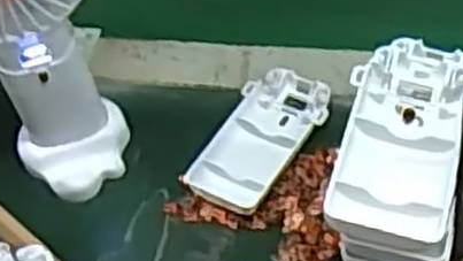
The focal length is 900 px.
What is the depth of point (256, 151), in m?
0.500
